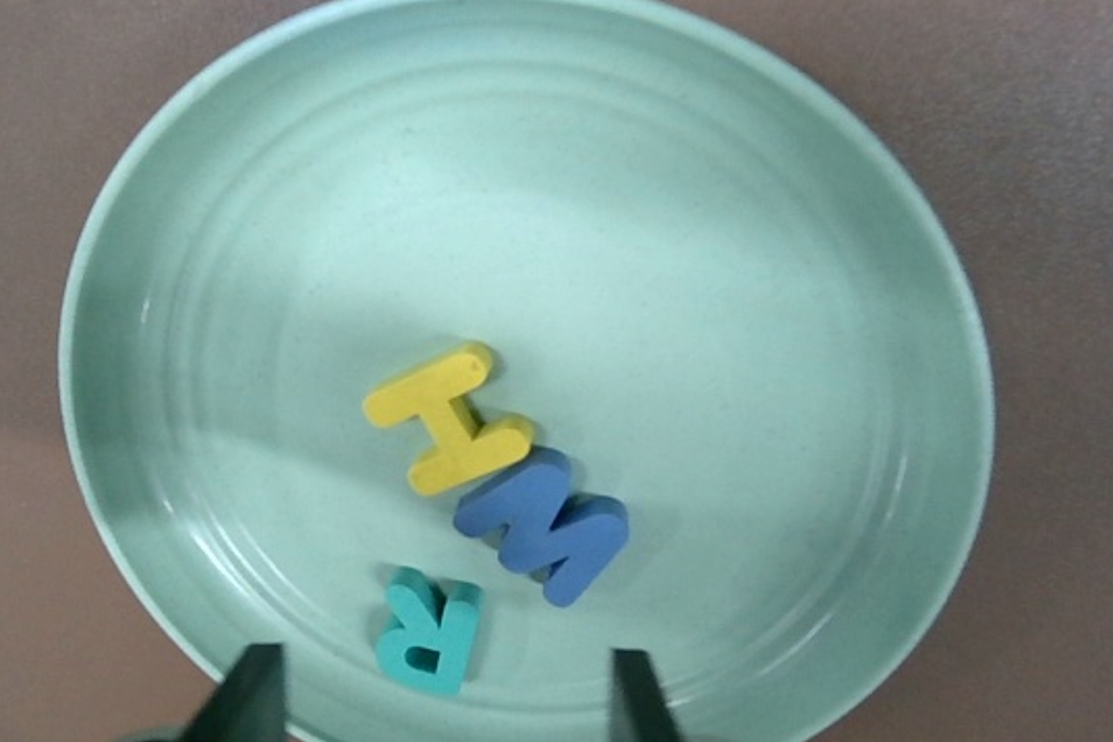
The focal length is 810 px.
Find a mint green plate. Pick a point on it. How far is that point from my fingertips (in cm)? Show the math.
Where the fingertips would meet: pixel (447, 708), depth ≈ 16.4 cm
Mint green plate: pixel (558, 173), depth ≈ 16.5 cm
Ahead = object depth - fingertip depth = 16.5 - 16.4 = 0.1 cm
Right of the fingertips ≈ 2.3 cm
Down from the fingertips ≈ -11.0 cm
Total distance = sqrt(ahead^2 + right^2 + down^2) = sqrt(0.1^2 + 2.3^2 + (-11.0)^2) = 11.2 cm
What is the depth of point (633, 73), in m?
0.147
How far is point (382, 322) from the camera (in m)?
0.186
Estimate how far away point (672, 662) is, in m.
0.212
